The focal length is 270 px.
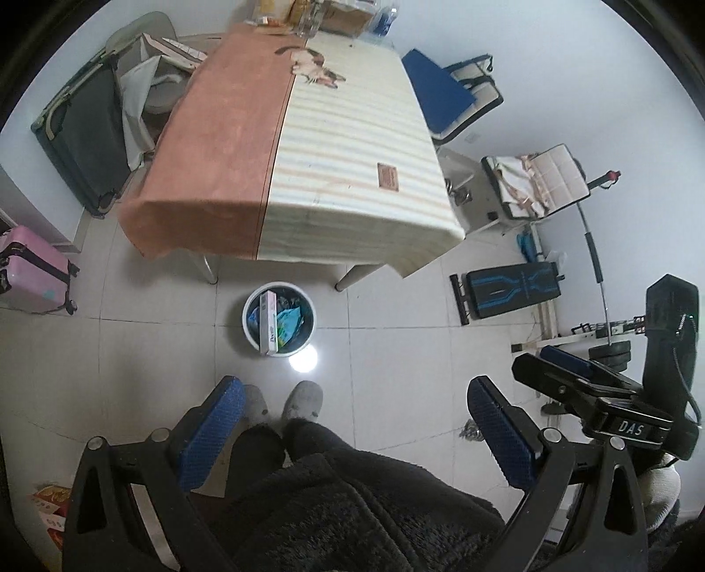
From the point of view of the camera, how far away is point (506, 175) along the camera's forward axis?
1.315m

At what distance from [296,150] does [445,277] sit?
1.232 metres

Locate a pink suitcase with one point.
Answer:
(31, 275)

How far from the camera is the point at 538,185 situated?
135.7 centimetres

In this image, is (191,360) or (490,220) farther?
(490,220)

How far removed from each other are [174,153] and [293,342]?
69.6cm

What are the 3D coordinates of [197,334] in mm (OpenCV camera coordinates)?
(-663, 141, 971)

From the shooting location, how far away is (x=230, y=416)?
0.102 m

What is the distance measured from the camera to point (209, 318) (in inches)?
39.65

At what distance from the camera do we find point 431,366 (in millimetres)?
1355

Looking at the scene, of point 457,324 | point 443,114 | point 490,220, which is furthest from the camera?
point 490,220

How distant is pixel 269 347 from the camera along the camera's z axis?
785 millimetres

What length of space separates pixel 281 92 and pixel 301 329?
76.2 cm

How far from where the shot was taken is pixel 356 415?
1147mm

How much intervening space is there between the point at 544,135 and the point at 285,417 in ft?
8.109

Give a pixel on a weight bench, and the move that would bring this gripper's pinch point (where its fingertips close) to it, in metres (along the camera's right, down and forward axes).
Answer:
[511, 293], offset (0.967, -0.076, 1.397)

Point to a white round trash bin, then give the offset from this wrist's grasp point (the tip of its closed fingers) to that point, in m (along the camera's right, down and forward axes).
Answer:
[247,324], offset (-0.363, 0.045, 0.705)

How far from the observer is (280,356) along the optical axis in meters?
0.844

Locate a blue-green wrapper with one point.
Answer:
(289, 324)

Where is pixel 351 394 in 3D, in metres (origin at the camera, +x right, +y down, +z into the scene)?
(-0.030, 0.422, 1.162)

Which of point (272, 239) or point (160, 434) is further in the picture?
point (272, 239)
